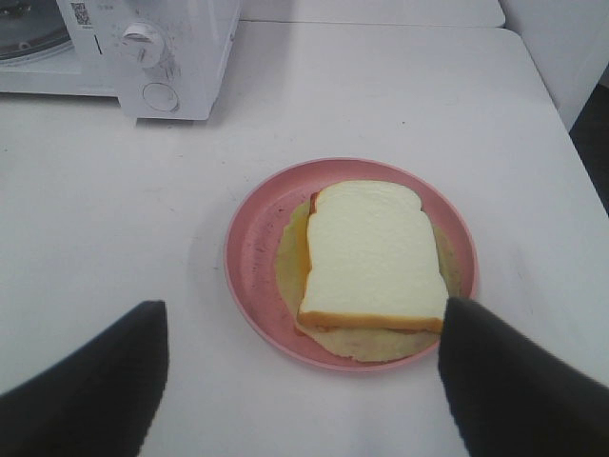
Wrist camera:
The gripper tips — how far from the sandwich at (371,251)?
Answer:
250 mm
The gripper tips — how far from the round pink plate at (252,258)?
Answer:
299 mm
